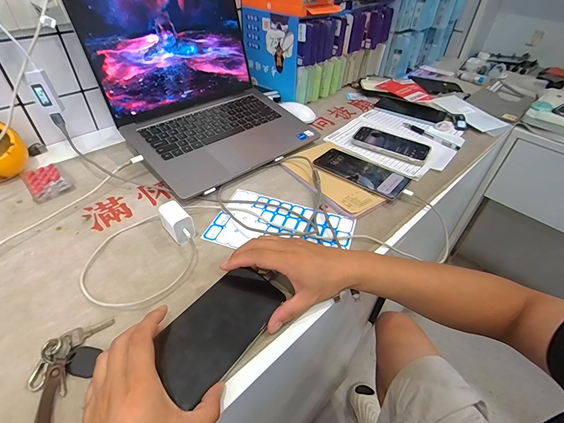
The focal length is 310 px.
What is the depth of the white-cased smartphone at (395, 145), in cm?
61.9
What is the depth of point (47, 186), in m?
0.50
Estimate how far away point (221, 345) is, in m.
0.32
